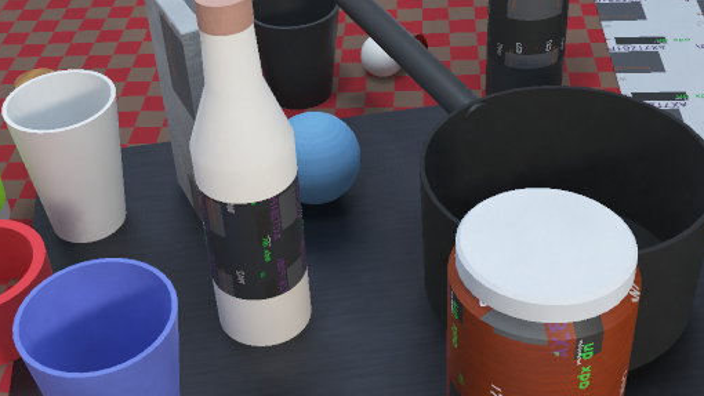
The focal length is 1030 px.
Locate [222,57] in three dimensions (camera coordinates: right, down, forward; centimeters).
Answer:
(-6.7, -7.3, 52.9)

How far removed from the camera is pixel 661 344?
2.035 feet

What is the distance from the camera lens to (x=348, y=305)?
668mm

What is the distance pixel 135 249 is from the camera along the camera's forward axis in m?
0.720

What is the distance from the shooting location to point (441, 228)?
60.0 centimetres

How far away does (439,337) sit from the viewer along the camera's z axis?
25.36 inches

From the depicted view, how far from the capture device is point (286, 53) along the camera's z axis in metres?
0.807

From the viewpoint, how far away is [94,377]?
1.630ft

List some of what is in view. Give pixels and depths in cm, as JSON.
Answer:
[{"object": "cup", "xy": [297, 48], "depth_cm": 80.4}]

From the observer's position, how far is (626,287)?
0.472 metres

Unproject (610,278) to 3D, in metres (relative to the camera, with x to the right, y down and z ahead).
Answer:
(0.113, 0.035, 0.467)
